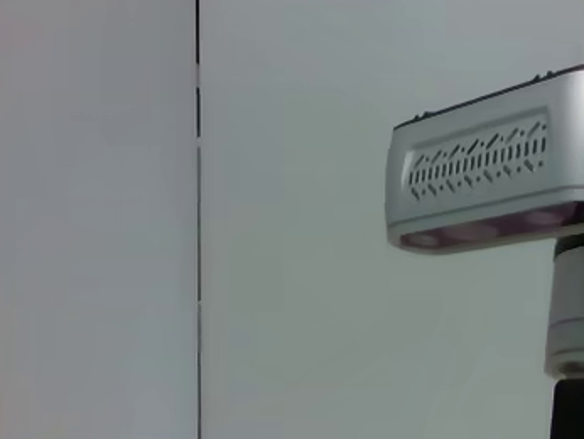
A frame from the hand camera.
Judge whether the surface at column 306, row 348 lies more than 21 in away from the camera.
yes
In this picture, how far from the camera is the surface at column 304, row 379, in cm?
About 88.0 cm from the camera.
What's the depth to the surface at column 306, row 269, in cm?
Looks like 88.0 cm.
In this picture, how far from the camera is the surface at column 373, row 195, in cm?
Somewhere near 86.3 cm.
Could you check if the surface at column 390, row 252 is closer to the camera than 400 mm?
no
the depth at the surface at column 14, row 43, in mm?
Approximately 675 mm.
